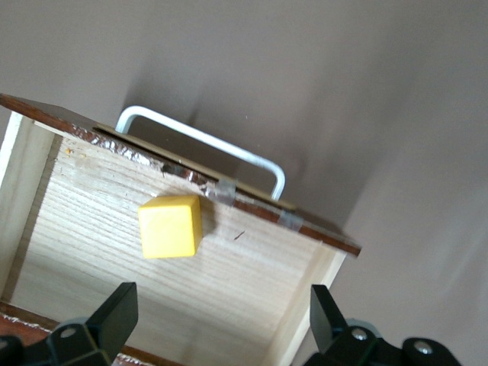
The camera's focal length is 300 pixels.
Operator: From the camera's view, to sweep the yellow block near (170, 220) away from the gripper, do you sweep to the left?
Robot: yes
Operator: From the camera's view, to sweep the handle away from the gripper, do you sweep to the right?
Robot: no
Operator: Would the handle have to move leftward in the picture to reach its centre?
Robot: no
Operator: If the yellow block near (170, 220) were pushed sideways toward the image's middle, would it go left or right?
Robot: right
